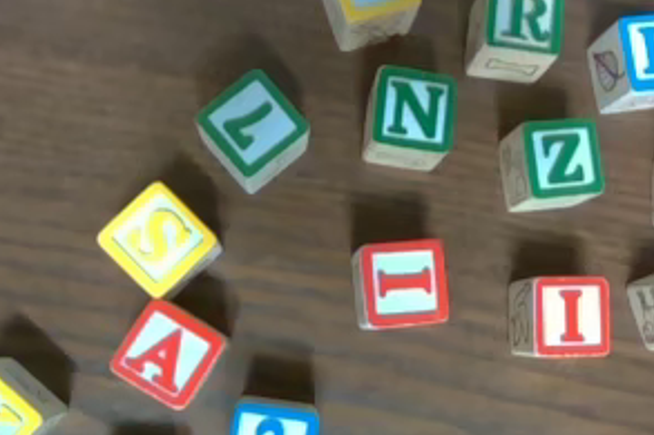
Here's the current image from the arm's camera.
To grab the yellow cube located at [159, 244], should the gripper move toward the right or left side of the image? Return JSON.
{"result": "left"}
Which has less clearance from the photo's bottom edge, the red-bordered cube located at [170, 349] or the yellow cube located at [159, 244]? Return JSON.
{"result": "the red-bordered cube"}
